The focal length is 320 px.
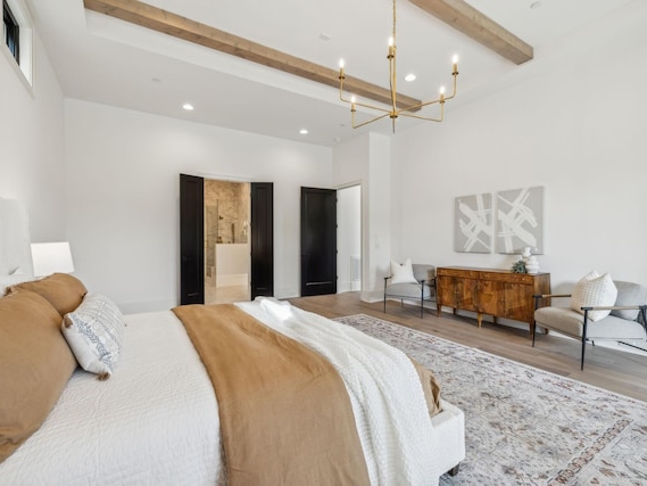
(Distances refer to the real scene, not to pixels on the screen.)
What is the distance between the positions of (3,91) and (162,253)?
3.34m

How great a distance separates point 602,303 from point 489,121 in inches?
110

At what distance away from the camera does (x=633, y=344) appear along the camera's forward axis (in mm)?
3110

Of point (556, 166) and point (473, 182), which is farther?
point (473, 182)

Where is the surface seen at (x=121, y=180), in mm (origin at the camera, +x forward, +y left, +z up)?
(5063, 3136, 971)

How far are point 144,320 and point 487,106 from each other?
4.94 m

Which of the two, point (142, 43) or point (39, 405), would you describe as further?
point (142, 43)

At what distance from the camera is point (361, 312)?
5137 millimetres

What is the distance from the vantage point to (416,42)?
3.57m

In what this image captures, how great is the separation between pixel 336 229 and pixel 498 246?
332 cm

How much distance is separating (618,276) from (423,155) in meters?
3.21

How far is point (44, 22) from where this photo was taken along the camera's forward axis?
9.92 feet

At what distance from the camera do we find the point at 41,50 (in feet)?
11.0

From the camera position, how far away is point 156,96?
14.9 feet

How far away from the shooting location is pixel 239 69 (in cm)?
395

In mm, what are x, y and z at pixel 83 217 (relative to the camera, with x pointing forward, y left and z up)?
(4816, 3526, 368)

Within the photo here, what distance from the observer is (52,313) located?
4.65ft

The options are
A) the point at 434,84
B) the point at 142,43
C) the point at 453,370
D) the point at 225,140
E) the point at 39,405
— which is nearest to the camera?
the point at 39,405

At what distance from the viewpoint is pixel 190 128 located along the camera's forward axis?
5.56m

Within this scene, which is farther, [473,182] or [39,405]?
[473,182]

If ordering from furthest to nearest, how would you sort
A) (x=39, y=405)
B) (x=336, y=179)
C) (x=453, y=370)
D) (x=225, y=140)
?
1. (x=336, y=179)
2. (x=225, y=140)
3. (x=453, y=370)
4. (x=39, y=405)

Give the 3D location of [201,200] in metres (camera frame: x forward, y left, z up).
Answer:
(5.62, 2.10, 0.73)

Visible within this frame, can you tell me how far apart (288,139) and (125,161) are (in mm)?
2881
